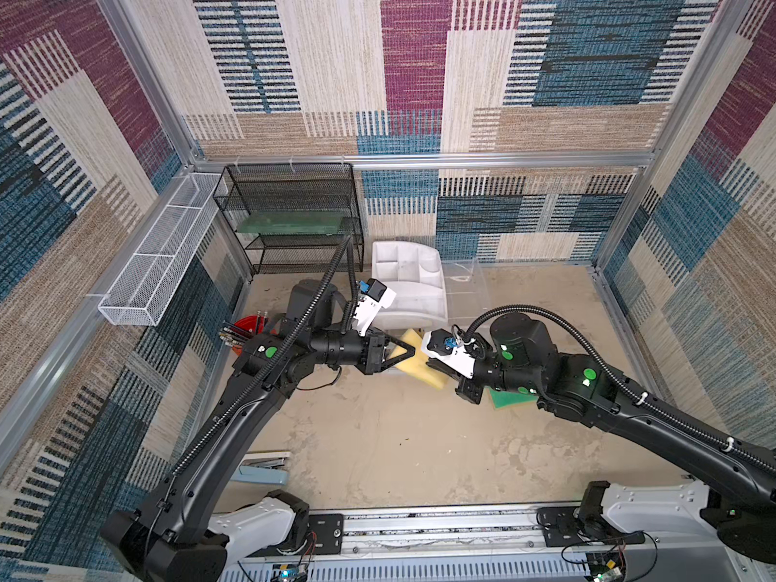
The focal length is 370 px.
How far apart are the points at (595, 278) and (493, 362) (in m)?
0.848
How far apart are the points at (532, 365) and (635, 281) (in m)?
0.806
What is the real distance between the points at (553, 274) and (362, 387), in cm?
72.7
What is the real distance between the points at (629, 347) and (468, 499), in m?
0.641
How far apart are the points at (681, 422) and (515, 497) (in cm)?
46.3
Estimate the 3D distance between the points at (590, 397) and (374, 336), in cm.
30.6
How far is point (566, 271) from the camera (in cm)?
123.5
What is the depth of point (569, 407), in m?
0.455
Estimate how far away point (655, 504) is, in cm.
55.3
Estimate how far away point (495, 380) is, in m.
0.542
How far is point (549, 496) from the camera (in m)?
0.797
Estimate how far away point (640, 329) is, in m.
1.078
